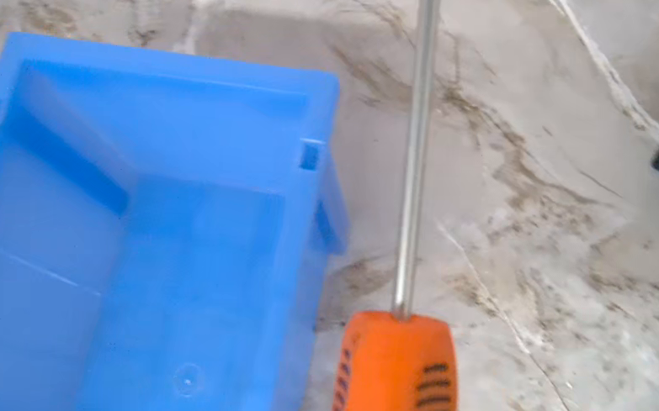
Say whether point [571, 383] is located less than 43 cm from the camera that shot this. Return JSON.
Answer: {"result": true}
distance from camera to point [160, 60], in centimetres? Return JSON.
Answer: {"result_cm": 25}
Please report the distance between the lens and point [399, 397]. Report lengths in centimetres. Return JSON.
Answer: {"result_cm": 7}
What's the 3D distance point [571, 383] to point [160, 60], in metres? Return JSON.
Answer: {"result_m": 0.25}
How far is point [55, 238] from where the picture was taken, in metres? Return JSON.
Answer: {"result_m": 0.30}
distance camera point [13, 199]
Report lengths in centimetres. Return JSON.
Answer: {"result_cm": 27}
